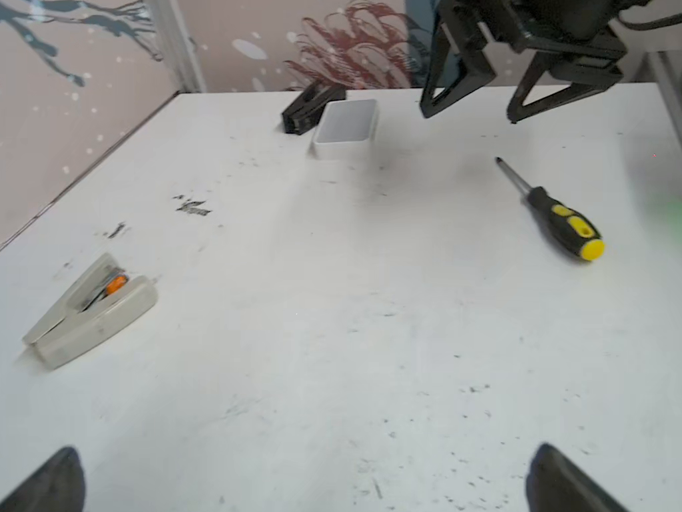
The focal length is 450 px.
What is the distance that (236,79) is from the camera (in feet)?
2.65

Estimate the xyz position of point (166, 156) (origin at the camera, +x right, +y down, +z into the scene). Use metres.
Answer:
(-0.253, -0.135, 0.614)

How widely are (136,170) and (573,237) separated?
53.2 centimetres

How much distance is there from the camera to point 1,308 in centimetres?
43.9

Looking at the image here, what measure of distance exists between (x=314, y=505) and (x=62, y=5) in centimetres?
68.8

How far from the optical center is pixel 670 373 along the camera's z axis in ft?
1.00

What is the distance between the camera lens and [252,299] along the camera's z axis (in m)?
0.40

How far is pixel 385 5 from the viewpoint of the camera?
0.64 meters

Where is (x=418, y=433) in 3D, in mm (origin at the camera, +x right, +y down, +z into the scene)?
(47, 103, 299)

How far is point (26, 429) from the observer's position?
33.9 centimetres

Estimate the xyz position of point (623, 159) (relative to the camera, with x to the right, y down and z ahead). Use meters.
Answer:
(0.272, -0.091, 0.455)

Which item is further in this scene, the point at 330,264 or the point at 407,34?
the point at 407,34

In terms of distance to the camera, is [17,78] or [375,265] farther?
[17,78]

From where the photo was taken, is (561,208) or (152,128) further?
(152,128)

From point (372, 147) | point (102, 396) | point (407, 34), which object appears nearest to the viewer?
point (102, 396)

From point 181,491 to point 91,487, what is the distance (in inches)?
2.59

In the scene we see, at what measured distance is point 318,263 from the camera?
419 mm

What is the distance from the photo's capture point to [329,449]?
0.30m

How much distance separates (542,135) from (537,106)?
5.20 inches

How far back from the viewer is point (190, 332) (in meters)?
0.38

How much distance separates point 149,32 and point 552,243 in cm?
72.0

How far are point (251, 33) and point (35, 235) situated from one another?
0.46 m

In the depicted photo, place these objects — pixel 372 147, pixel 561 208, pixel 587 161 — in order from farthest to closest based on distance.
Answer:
pixel 372 147, pixel 587 161, pixel 561 208
